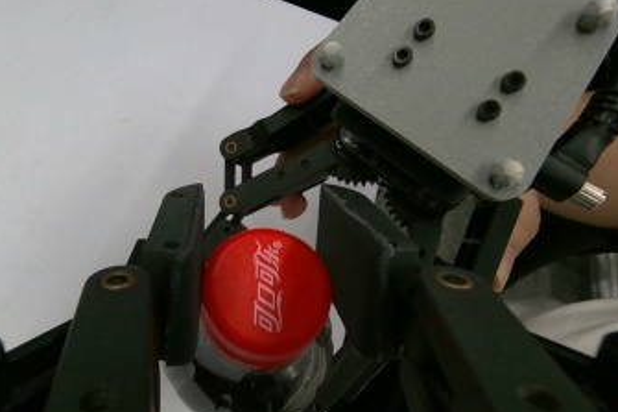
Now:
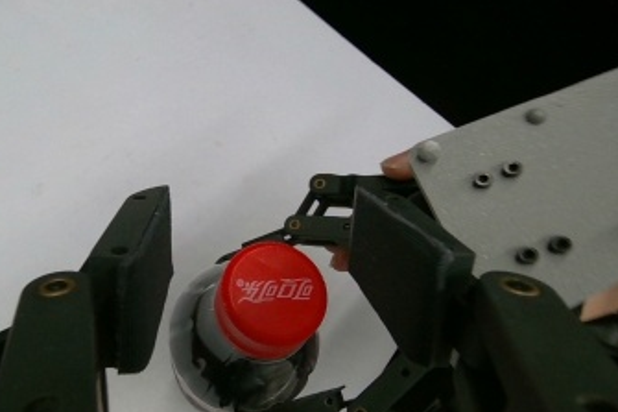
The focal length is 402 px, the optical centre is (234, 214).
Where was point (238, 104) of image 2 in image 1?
[130, 74]
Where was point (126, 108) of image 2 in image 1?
[14, 118]
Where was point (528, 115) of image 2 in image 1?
moved
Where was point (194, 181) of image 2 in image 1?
[116, 166]
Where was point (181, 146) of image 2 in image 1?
[89, 136]
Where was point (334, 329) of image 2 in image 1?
hidden
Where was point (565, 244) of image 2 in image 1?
moved
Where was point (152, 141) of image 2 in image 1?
[56, 142]
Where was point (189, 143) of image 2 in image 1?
[95, 130]
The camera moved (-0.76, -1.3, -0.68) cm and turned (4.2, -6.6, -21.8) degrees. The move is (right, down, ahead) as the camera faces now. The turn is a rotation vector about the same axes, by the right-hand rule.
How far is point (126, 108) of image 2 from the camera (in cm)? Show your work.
Match in image 1: (14, 118)
Lens distortion: small
Without the rotation = (14, 118) rotated by (-4.2, 6.6, 21.8) degrees = (115, 91)
Shift in y = 91 - 108 = -17 px
Pixels from centre = 91 - 214 = -123 px
Depth = (focal length * move down - pixels from centre * move ahead) / shift = (402 * (-1.3) - (-123) * (-0.68)) / (-17) = (-522.6 - 83.64) / (-17) = -606.24 / (-17) = 35.7 cm
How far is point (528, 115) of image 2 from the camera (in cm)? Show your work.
Match in image 1: it moved, so can't triangulate
Depth ~ 11.4 cm
